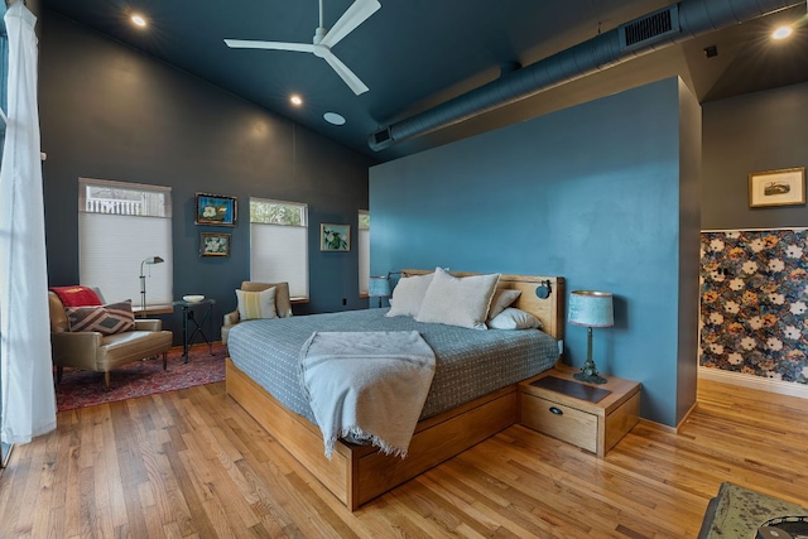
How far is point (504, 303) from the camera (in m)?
3.275
